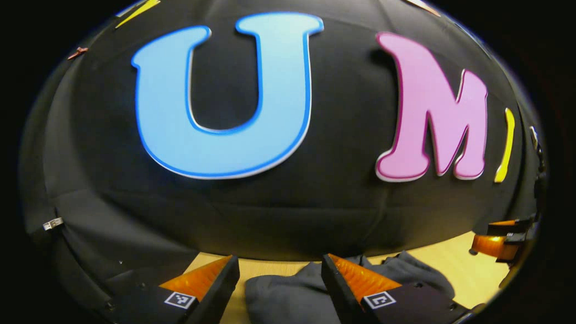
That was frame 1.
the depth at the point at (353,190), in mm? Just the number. 277
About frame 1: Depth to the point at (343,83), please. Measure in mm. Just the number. 221
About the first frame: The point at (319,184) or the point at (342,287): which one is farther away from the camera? point at (319,184)
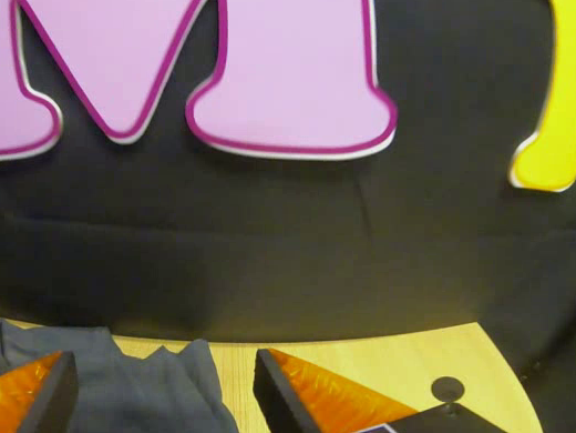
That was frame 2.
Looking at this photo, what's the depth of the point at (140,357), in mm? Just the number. 402
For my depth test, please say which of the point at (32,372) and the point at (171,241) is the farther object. point at (171,241)
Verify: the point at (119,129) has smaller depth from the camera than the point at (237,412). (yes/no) yes
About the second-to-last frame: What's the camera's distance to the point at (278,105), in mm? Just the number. 229
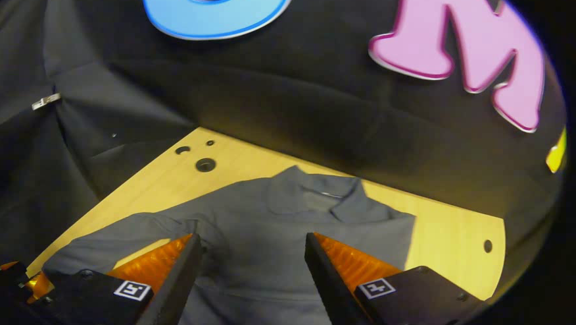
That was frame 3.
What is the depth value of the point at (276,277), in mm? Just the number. 303
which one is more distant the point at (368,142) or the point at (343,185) point at (343,185)
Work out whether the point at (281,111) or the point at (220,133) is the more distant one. point at (220,133)
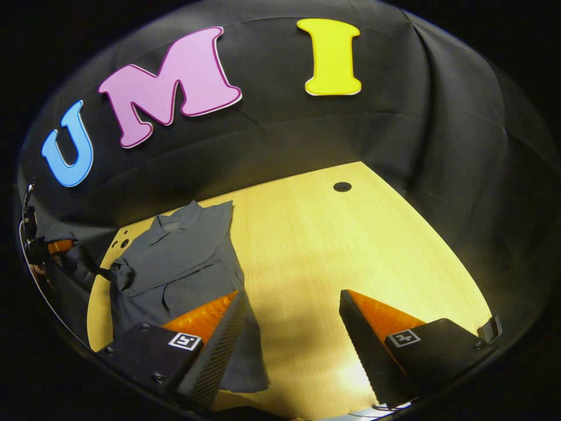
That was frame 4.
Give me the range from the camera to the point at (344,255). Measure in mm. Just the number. 356
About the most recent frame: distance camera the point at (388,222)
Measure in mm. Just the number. 393
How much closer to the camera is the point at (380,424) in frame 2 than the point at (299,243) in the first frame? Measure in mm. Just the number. 256
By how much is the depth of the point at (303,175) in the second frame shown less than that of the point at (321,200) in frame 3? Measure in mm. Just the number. 173
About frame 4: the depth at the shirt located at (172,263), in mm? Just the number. 418
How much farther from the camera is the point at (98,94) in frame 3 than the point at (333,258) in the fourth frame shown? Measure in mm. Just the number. 72
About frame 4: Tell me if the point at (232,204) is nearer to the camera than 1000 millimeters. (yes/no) yes
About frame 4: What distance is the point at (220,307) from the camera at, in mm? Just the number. 112
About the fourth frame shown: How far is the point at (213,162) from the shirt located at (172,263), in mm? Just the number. 341
